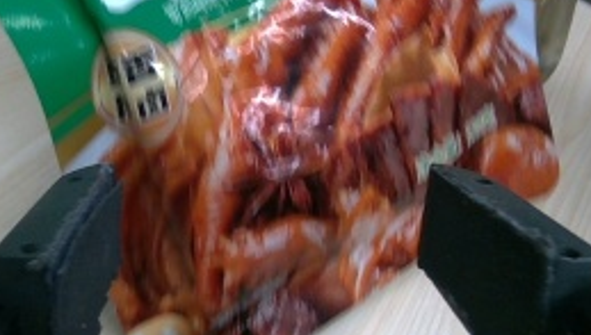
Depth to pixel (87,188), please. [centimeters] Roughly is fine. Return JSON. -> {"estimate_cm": 8}
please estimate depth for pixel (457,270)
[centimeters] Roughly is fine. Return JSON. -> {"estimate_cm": 9}
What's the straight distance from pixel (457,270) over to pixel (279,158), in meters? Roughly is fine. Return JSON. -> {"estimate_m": 0.05}
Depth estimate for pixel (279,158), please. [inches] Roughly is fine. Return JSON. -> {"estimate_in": 5}
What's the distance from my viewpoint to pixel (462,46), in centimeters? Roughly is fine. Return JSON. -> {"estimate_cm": 16}
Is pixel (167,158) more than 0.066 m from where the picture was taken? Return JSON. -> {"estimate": true}
